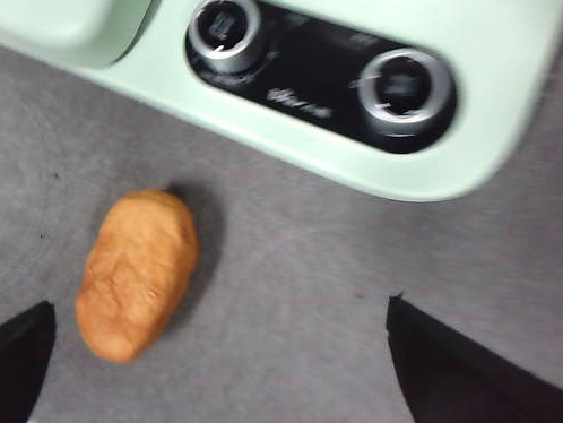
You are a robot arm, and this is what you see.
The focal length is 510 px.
How close are the fingertips to the potato, distance-wise?
Answer:
About 14.8 cm straight-line.
